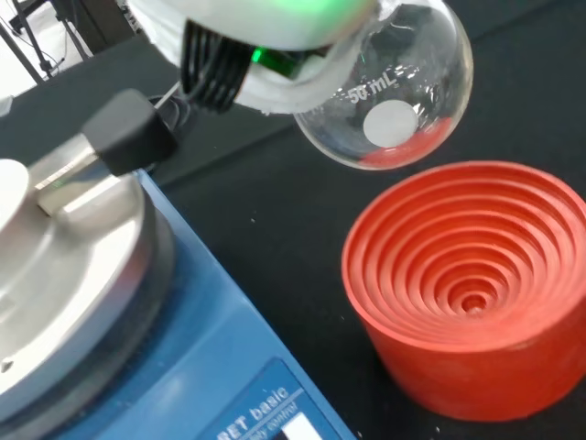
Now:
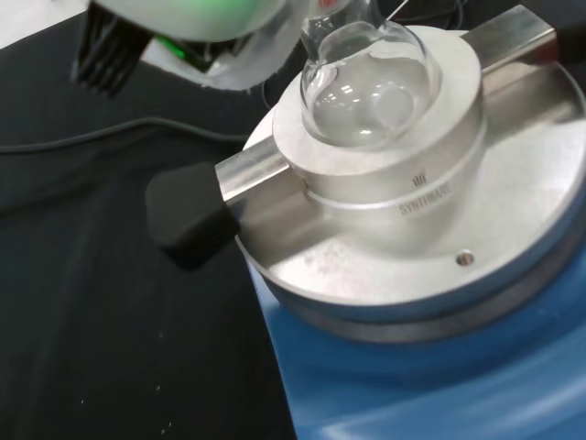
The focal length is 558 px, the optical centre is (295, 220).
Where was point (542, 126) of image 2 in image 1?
[104, 233]
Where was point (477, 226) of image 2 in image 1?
[27, 333]
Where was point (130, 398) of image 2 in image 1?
out of view
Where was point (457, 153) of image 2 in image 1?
[7, 268]
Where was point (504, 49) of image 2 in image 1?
[58, 171]
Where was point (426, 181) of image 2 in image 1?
out of view
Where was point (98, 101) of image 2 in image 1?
out of view
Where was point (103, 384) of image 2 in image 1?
out of view
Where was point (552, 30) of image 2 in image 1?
[93, 151]
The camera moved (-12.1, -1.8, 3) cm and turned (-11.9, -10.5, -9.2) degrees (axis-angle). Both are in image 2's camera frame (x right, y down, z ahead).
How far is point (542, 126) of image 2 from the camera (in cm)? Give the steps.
Same point in image 1: (104, 233)
Lens distortion: small
With the camera's turn undone = (104, 233) rotated by (11.9, 10.5, 9.2) degrees = (219, 96)
Disparity in x = 219 − 542 = -323 px
Pixels from centre = 219 − 295 = -76 px
Depth = (focal length × move right − pixels from centre × move ahead) ÷ disparity = (558 × (-12.1) − (-76) × 3) ÷ (-323) = (-6751.8 − (-228)) ÷ (-323) = -6523.8 ÷ (-323) = 20.2 cm
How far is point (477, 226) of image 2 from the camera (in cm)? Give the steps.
Same point in image 1: (27, 333)
Lens distortion: small
With the camera's turn undone = (27, 333) rotated by (11.9, 10.5, 9.2) degrees = (142, 179)
Disparity in x = 142 − 477 = -335 px
Pixels from centre = 142 − 295 = -153 px
Depth = (focal length × move right − pixels from centre × move ahead) ÷ disparity = (558 × (-12.1) − (-153) × 3) ÷ (-335) = (-6751.8 − (-459)) ÷ (-335) = -6292.8 ÷ (-335) = 18.8 cm
